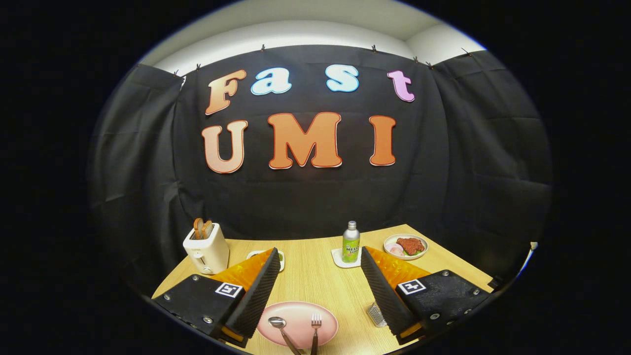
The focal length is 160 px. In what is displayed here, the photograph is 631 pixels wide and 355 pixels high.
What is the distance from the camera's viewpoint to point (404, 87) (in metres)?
0.753

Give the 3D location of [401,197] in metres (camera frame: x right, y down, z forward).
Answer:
(0.482, 0.090, 0.869)

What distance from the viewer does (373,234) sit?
73.9cm

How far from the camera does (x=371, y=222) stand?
2.850ft

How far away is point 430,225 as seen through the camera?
36.55 inches

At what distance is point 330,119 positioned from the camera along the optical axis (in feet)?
2.448

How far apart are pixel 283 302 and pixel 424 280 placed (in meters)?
0.449

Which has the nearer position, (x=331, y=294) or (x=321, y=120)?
(x=331, y=294)

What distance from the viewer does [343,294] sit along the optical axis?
1.223ft

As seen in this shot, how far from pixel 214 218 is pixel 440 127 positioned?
5.262ft

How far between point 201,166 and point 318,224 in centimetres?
76.4

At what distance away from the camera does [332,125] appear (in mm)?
753

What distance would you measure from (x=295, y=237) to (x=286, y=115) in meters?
0.742

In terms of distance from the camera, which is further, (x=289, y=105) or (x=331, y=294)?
(x=289, y=105)

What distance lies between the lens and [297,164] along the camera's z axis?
0.778 m

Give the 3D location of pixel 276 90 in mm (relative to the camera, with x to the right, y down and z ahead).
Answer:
(-229, -567, 701)

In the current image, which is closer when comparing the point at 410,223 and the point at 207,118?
the point at 207,118

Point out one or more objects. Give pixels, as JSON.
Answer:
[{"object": "pink plate", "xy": [296, 315]}]
